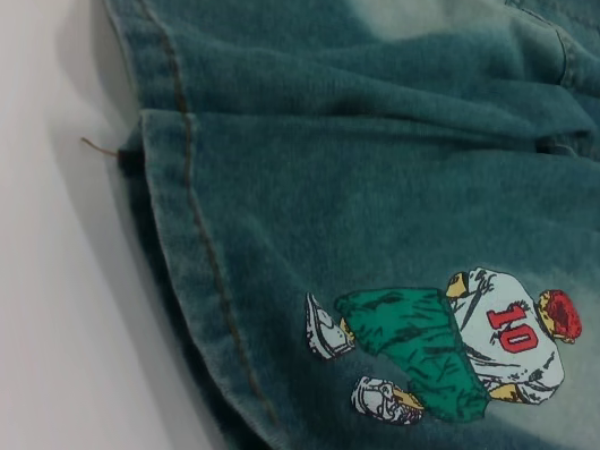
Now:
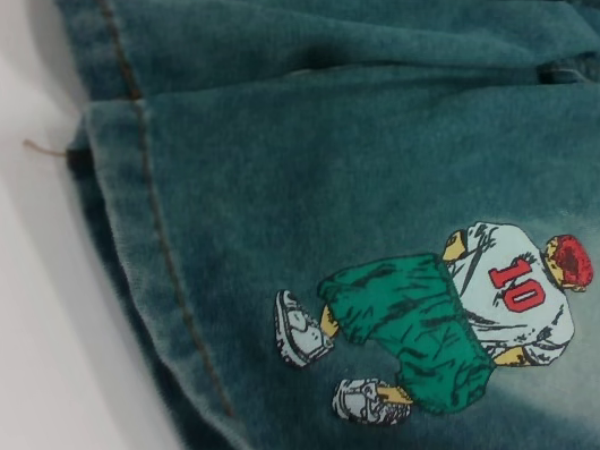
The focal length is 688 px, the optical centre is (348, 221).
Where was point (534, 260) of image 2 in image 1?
[528, 308]
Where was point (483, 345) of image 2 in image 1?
[480, 378]
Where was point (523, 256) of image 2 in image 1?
[518, 303]
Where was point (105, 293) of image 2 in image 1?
[145, 282]
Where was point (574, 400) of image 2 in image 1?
[562, 439]
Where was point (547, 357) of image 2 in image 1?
[537, 397]
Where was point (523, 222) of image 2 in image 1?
[519, 273]
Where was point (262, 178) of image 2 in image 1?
[289, 201]
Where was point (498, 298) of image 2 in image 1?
[495, 338]
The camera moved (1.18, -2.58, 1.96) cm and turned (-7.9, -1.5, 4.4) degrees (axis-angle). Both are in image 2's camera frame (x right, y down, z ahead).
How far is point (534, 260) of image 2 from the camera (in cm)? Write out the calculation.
Match in image 1: (528, 308)
Lens distortion: small
With the camera's turn undone = (528, 308) rotated by (7.9, 1.5, -4.4) degrees = (549, 198)
Shift in y = 198 - 260 = -62 px
Pixels from centre = 198 - 221 = -23 px
Depth = (focal length × move down - pixels from centre × move ahead) / shift = (688 × (-2.58) - (-23) × 1.96) / (-62) = (-1775.04 - (-45.08)) / (-62) = -1729.96 / (-62) = 27.9 cm
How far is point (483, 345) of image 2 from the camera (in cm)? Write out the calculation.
Match in image 1: (480, 378)
Lens distortion: small
With the camera's turn undone = (480, 378) rotated by (7.9, 1.5, -4.4) degrees = (504, 270)
Shift in y = 270 - 345 = -75 px
Pixels from centre = 270 - 221 = 49 px
Depth = (focal length × move down - pixels from centre × move ahead) / shift = (688 × (-2.58) - 49 × 1.96) / (-75) = (-1775.04 - 96.04) / (-75) = -1871.08 / (-75) = 24.9 cm
